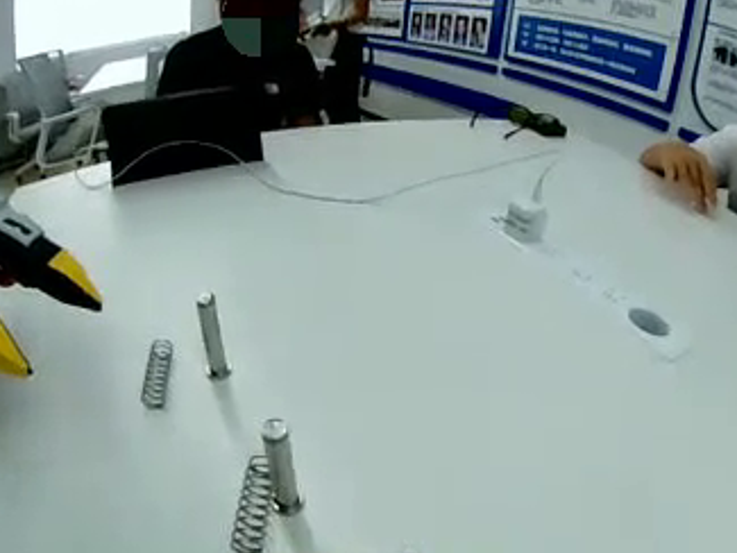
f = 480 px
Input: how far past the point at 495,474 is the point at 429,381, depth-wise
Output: 6.4 cm behind.
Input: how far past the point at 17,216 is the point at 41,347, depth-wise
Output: 4.5 cm behind.
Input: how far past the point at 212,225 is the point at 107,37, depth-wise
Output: 302.1 cm behind.
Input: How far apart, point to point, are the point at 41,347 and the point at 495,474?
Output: Approximately 33.7 cm.
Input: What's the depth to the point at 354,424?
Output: About 26.3 cm from the camera.
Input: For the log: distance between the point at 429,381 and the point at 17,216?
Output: Best guess: 30.6 cm.
